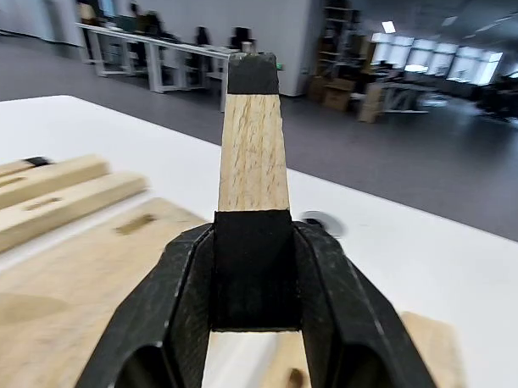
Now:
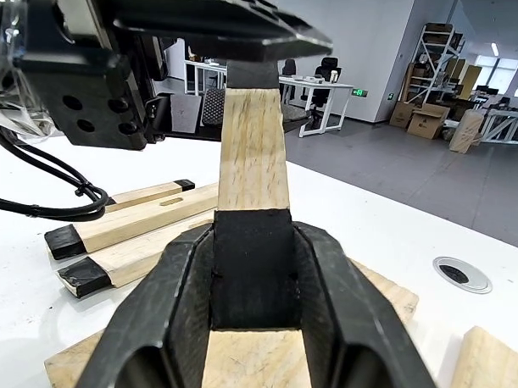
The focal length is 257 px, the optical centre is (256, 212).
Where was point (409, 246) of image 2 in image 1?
hidden
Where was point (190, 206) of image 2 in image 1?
[35, 185]
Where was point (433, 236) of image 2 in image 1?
[307, 193]
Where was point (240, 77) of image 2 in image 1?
moved
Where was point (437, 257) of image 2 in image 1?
[306, 211]
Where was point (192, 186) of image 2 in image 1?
[48, 165]
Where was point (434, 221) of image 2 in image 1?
[311, 180]
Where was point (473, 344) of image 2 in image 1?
hidden
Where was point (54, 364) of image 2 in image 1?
out of view
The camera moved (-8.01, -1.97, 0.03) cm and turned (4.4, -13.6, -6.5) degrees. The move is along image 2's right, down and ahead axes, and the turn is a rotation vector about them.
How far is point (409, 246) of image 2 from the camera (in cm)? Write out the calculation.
Match in image 1: hidden, so can't triangulate
Estimated depth ≈ 33.4 cm
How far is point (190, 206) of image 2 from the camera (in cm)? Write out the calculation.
Match in image 1: (35, 185)
Lens distortion: small
Corrected for the turn = (35, 185) rotated by (-4.4, 13.6, 6.5) degrees = (128, 189)
Shift in x = 128 - 190 = -62 px
Pixels from centre = 128 - 256 = -128 px
Depth = (focal length × move right - pixels from centre × move ahead) / shift = (257 × (-8.01) - (-128) × 0.03) / (-62) = (-2058.57 - (-3.84)) / (-62) = -2054.73 / (-62) = 33.1 cm
